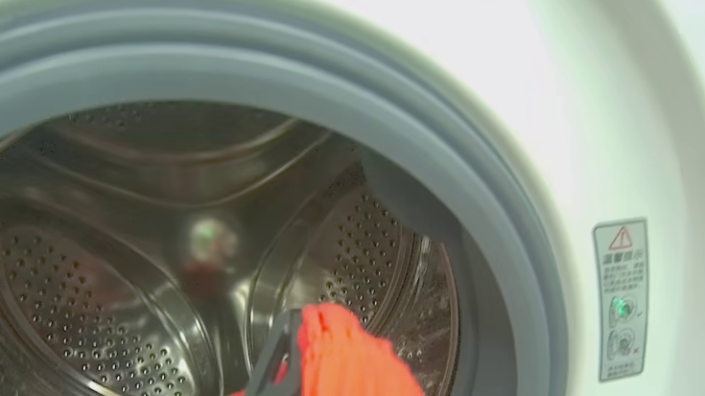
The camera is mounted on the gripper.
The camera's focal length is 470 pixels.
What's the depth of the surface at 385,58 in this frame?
170 mm
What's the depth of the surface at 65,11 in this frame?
144 mm
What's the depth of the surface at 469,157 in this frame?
183 mm
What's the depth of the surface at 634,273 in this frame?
218 mm
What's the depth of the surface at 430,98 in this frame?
174 mm
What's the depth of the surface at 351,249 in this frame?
542 mm
